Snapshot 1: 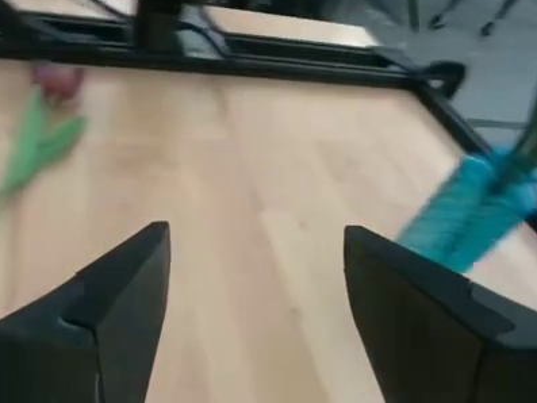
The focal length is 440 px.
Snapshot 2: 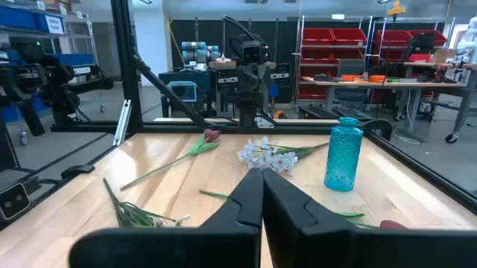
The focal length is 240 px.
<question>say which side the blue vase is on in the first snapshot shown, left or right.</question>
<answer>right</answer>
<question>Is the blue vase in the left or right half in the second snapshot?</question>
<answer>right</answer>
